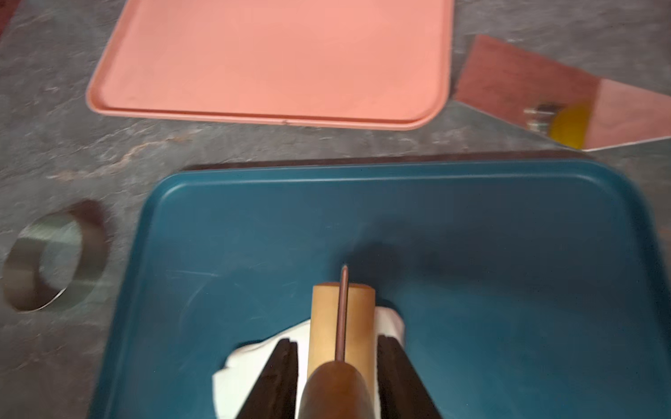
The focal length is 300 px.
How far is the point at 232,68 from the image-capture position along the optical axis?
304 millimetres

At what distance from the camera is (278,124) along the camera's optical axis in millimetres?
271

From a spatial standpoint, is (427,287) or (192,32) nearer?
(427,287)

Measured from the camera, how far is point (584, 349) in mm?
189

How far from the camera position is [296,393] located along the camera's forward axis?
0.302 feet

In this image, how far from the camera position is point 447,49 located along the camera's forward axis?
246 millimetres

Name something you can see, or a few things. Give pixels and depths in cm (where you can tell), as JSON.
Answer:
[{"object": "metal ring", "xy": [49, 256]}, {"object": "wooden roller", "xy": [361, 326], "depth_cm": 16.0}]

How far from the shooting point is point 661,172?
0.205 meters

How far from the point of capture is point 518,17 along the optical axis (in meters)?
0.254

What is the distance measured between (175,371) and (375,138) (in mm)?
233

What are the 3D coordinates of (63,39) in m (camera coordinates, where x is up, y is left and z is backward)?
(0.212, 0.363, -0.382)

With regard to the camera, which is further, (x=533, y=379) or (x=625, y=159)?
(x=625, y=159)

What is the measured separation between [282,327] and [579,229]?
215 mm

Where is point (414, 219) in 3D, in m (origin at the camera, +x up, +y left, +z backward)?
(-0.006, -0.059, -0.228)

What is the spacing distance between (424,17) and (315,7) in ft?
0.371

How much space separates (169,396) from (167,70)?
29.4 cm

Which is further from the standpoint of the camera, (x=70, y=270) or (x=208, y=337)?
(x=70, y=270)

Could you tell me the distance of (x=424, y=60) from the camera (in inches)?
10.23
